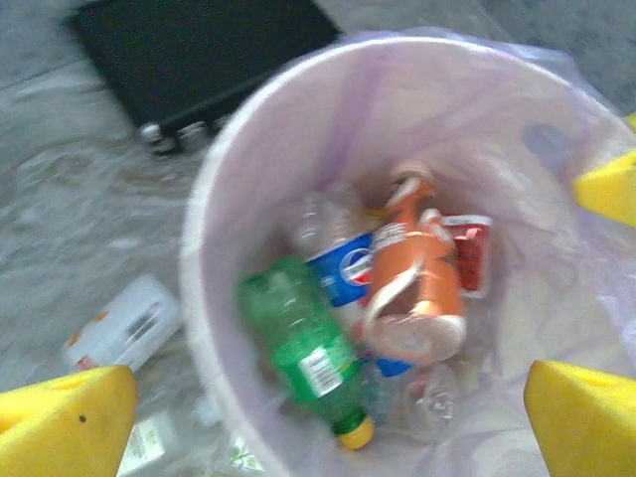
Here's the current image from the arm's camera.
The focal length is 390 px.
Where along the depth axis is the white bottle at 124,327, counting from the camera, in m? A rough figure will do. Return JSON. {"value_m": 0.38}
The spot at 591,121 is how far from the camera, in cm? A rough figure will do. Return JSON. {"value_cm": 23}
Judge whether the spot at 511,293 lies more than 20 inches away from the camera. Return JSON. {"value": false}
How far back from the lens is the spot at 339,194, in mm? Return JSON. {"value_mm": 304}
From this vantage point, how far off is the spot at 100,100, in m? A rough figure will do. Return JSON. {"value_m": 0.50}
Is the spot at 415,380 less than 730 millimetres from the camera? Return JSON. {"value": true}
